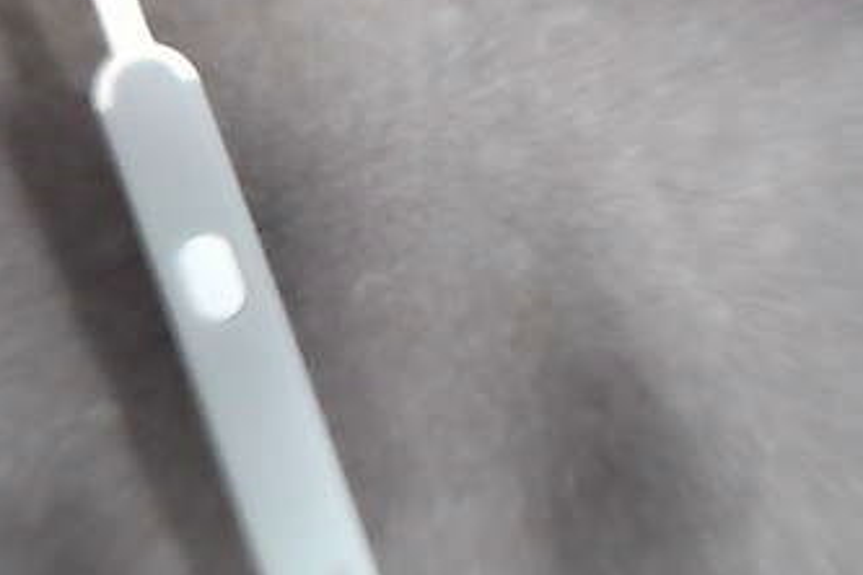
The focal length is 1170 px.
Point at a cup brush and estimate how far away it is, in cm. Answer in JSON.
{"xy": [265, 459], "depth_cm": 19.8}
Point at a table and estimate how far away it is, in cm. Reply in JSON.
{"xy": [760, 330], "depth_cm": 22.9}
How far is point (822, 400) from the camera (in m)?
0.227
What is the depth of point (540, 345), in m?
0.224
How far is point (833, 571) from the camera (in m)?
0.219
